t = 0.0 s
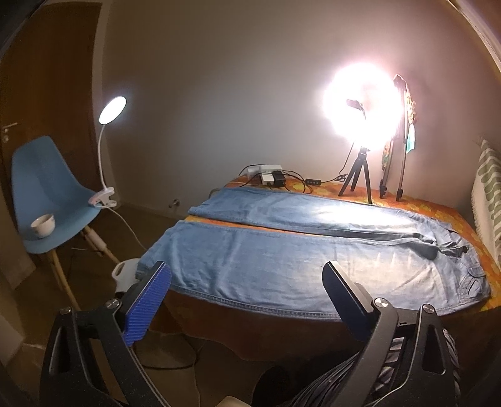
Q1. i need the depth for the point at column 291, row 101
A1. 25.5 inches

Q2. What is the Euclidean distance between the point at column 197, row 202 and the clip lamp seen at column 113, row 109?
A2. 28.3 inches

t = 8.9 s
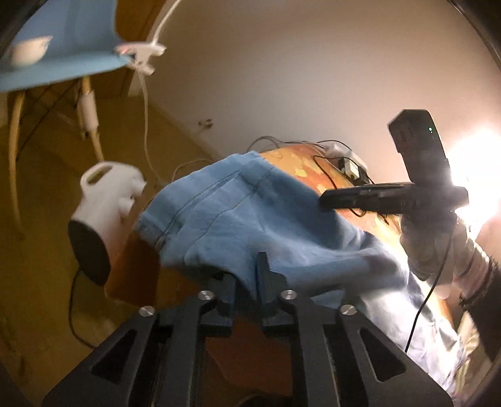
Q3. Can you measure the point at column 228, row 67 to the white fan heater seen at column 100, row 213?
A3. 30.4 inches

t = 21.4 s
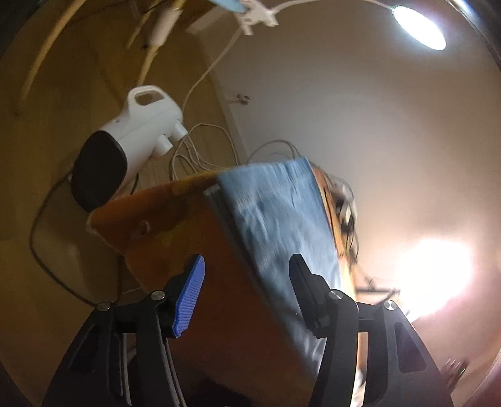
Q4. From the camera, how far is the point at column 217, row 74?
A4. 34.3 inches

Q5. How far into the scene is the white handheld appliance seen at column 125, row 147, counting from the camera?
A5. 6.6 inches

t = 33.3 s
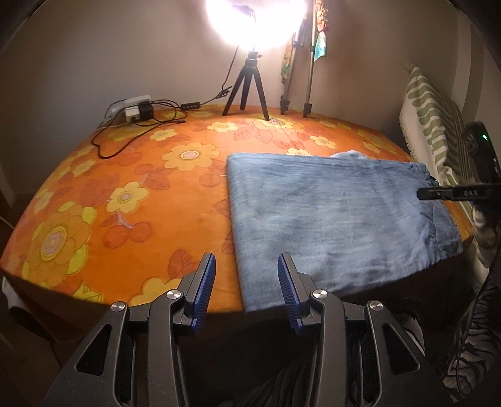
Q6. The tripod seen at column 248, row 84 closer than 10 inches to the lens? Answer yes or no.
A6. No

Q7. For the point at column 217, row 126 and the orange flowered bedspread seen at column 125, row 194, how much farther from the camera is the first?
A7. 7.3 inches

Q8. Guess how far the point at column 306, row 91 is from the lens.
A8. 21.6 inches

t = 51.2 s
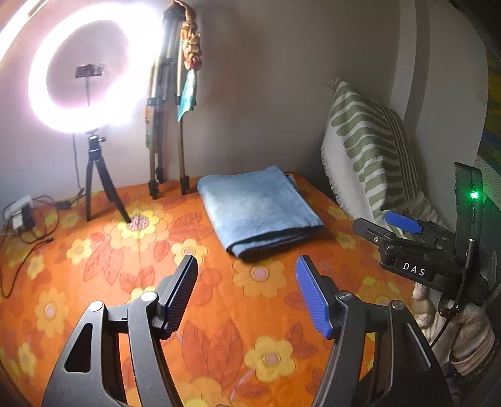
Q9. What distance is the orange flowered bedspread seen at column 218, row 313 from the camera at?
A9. 9.5 inches

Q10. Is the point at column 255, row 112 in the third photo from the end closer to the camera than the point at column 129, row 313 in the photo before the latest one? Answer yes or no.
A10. No

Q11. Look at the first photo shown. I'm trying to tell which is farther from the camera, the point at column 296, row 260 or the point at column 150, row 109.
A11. The point at column 150, row 109

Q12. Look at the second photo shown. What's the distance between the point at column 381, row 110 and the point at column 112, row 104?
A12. 52.7 inches

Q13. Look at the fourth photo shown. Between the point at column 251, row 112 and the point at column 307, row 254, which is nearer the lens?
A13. The point at column 307, row 254

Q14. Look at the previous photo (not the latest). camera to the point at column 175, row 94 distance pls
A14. 21.0 inches

